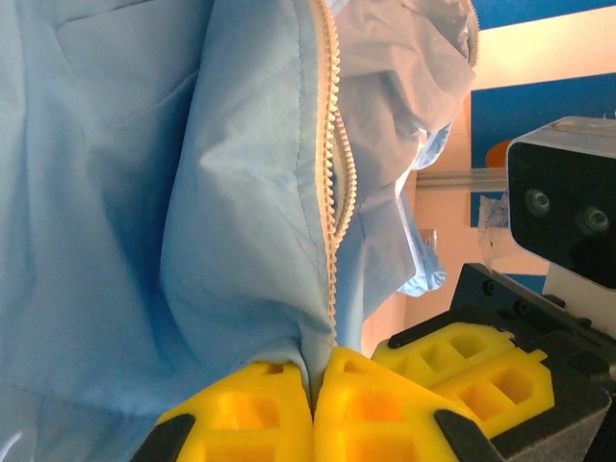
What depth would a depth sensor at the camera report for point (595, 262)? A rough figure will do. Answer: About 11 cm
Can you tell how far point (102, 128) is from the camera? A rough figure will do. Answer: About 14 cm
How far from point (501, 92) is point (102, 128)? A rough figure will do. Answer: About 74 cm
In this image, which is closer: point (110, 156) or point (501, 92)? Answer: Point (110, 156)
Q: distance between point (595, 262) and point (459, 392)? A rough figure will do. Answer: About 6 cm
